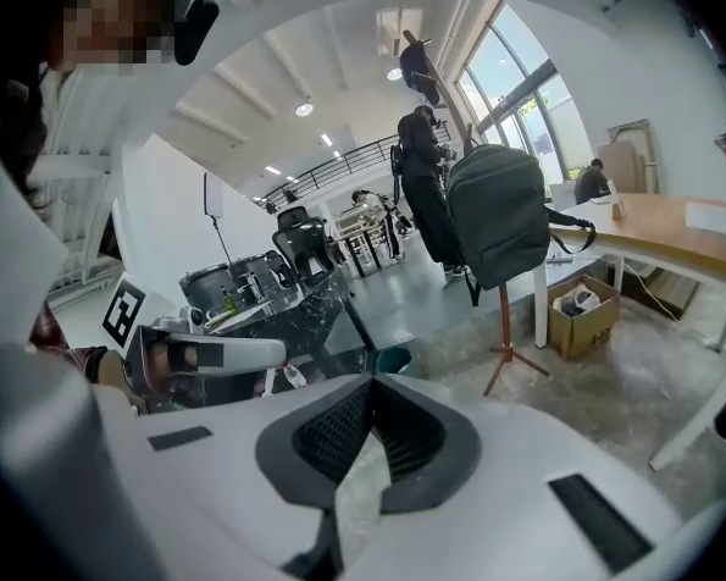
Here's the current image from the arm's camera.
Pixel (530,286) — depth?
~96.2 centimetres
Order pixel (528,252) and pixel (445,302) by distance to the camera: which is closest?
pixel (528,252)
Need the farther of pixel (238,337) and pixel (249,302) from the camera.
pixel (249,302)
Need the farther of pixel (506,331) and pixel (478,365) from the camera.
pixel (478,365)
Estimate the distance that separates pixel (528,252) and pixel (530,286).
~73.3 centimetres
